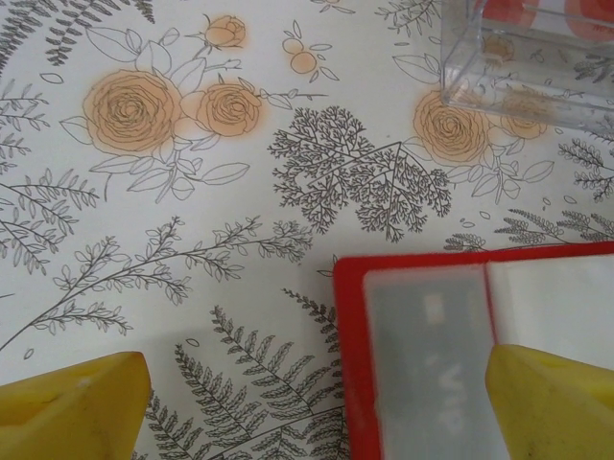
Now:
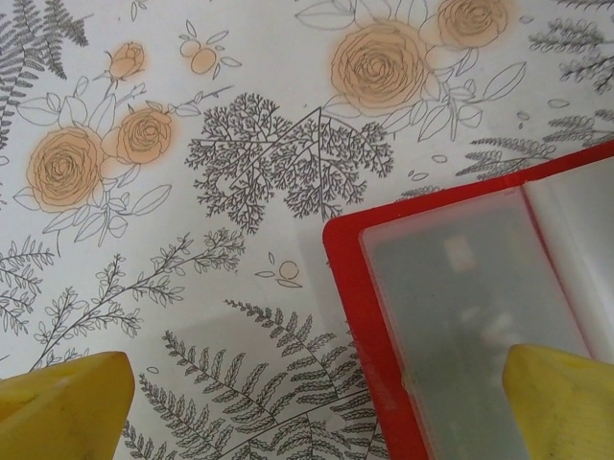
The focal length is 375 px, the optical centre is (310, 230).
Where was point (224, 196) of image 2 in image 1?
[300, 192]
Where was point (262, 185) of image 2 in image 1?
[338, 192]
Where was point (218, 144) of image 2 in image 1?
[303, 142]
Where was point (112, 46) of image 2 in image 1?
[213, 12]
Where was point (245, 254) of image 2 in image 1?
[311, 250]
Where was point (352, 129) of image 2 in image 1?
[423, 170]
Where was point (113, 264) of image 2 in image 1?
[169, 225]
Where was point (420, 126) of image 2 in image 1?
[475, 184]
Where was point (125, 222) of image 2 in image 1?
[191, 187]
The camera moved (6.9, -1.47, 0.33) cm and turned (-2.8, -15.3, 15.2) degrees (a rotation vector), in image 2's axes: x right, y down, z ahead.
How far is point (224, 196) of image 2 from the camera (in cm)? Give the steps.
In image 1: (300, 192)
Lens distortion: small
Corrected for the turn = (300, 192) rotated by (2.8, 15.3, -15.2) degrees = (388, 163)
Disparity in x = 388 - 224 = 164 px
Pixels from centre = 388 - 310 = 78 px
Depth = (focal length × move right - pixels from centre × move ahead) / disparity = (375 × 6.9 - 78 × 0.33) / 164 = (2587.5 - 25.74) / 164 = 2561.76 / 164 = 15.6 cm
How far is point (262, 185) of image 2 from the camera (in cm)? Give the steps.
In image 1: (338, 192)
Lens distortion: small
Corrected for the turn = (338, 192) rotated by (2.8, 15.3, -15.2) degrees = (428, 151)
Disparity in x = 428 - 262 = 166 px
Pixels from centre = 428 - 310 = 118 px
Depth = (focal length × move right - pixels from centre × move ahead) / disparity = (375 × 6.9 - 118 × 0.33) / 166 = (2587.5 - 38.94) / 166 = 2548.56 / 166 = 15.4 cm
